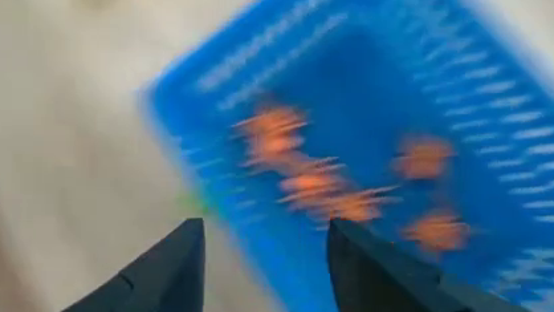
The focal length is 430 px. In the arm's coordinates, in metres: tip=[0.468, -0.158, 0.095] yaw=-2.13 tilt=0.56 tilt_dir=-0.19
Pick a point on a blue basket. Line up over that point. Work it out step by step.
Blue basket: pixel (361, 43)
Where the gripper would land: (298, 233)
Gap right in the picture ≈ 0.031 m
Gap up in the picture ≈ 0.089 m
Picture right, in the arm's axes = (cos(yaw), sin(yaw)) = (cos(-2.13), sin(-2.13)) = (-0.531, -0.848)
Picture up, in the arm's axes = (-sin(yaw), cos(yaw)) = (0.848, -0.531)
Move = gap right * picture right + gap up * picture up = 0.031 * (-0.531, -0.848) + 0.089 * (0.848, -0.531) = (0.059, -0.074) m
Target = tip + move = (0.468, -0.158) + (0.059, -0.074) = (0.527, -0.232) m
Distance to move = sqrt(0.059^2 + (-0.074)^2) = 0.095 m
Already lined up (within 0.02 m)? 0.095 >= 0.02, so no
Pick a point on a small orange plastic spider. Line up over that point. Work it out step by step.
Small orange plastic spider: pixel (310, 186)
Where the gripper would land: (298, 233)
Gap right in the picture ≈ 0.005 m
Gap up in the picture ≈ 0.022 m
Picture right, in the arm's axes = (cos(yaw), sin(yaw)) = (cos(-2.13), sin(-2.13)) = (-0.531, -0.848)
Picture up, in the arm's axes = (-sin(yaw), cos(yaw)) = (0.848, -0.531)
Move = gap right * picture right + gap up * picture up = 0.005 * (-0.531, -0.848) + 0.022 * (0.848, -0.531) = (0.016, -0.016) m
Target = tip + move = (0.468, -0.158) + (0.016, -0.016) = (0.484, -0.174) m
Distance to move = sqrt(0.016^2 + (-0.016)^2) = 0.023 m
Already lined up (within 0.02 m)? 0.023 >= 0.02, so no
